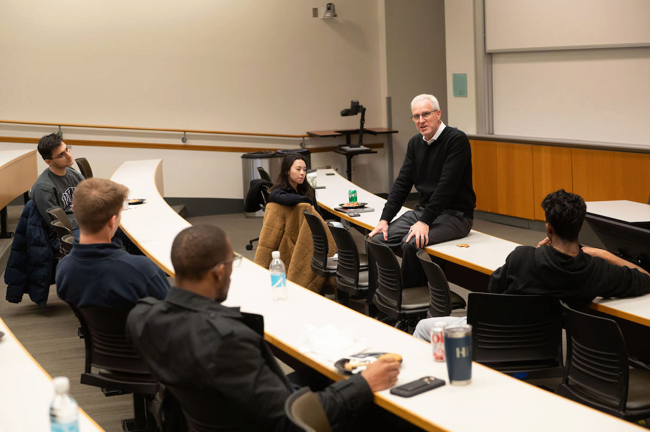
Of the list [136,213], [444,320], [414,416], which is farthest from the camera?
[136,213]

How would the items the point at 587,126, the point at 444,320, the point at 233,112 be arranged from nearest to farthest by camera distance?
the point at 444,320, the point at 587,126, the point at 233,112

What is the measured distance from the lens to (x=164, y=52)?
9641 millimetres

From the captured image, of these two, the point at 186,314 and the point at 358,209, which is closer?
the point at 186,314

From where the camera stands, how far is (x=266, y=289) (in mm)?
3408

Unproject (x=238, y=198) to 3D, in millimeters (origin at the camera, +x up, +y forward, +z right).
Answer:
(258, 10273, -1266)

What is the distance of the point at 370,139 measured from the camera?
1067 centimetres

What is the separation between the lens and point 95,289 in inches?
112

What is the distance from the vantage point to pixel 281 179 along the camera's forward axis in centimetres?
528

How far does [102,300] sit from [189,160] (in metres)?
7.32

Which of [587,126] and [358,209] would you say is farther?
[587,126]

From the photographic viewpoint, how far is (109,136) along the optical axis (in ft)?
31.8

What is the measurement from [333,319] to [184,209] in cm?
739

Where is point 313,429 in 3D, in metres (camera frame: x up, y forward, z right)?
(-0.59, 1.93, -0.03)

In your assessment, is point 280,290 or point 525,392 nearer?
point 525,392

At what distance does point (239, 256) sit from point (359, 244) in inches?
222

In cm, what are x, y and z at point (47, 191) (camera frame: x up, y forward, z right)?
(19, 557, -220)

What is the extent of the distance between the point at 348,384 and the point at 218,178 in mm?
8219

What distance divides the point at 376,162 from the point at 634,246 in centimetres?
757

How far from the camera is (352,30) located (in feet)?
34.0

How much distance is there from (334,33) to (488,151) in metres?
3.12

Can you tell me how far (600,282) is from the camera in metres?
3.00

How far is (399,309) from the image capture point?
13.0 feet
